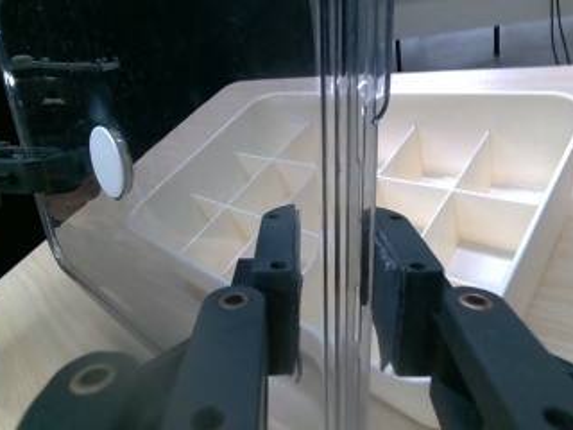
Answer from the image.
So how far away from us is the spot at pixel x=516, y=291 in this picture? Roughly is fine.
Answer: approx. 0.18 metres
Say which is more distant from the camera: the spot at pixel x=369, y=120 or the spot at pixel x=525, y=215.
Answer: the spot at pixel x=525, y=215
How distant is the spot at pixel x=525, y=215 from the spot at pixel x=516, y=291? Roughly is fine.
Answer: approx. 0.06 metres
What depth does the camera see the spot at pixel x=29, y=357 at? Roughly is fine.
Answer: approx. 0.39 metres
